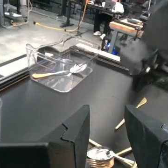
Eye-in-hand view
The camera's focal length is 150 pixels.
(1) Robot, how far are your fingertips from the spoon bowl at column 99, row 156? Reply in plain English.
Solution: The Euclidean distance from the gripper fingertips to the spoon bowl at column 99, row 156 is 22.2 cm.
